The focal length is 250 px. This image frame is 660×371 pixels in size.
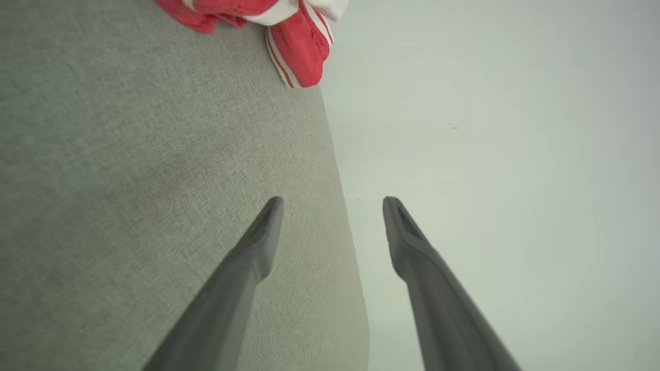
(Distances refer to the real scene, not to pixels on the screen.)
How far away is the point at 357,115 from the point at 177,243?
50.1 centimetres

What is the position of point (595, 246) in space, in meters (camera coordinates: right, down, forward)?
(0.663, 0.173, 0.583)

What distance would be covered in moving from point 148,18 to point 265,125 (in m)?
0.10

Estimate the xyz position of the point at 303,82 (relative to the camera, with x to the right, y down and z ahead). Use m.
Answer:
(-0.021, -0.082, 0.215)

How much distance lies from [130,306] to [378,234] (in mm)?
686

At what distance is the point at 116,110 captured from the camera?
9.7 centimetres

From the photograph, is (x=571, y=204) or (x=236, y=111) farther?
(x=571, y=204)

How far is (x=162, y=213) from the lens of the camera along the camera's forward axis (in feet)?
0.38

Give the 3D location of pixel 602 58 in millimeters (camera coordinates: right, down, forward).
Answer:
(486, -211, 410)

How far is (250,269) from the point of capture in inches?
2.88

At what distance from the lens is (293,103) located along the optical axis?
0.25 m

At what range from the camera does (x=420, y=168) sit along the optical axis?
603 millimetres

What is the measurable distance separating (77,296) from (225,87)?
123mm

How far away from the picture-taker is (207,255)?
0.14m

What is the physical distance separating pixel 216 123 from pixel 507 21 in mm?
532

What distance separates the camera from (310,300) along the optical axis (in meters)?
0.26

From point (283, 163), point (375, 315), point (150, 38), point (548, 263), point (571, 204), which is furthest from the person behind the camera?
point (375, 315)

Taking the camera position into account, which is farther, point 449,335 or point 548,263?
point 548,263

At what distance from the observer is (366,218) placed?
28.29 inches

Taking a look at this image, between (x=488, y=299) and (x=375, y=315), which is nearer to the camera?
(x=488, y=299)

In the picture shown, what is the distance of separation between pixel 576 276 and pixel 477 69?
2.071 feet

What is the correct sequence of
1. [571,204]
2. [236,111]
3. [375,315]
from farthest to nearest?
[375,315] > [571,204] > [236,111]

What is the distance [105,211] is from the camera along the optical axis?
0.09 m
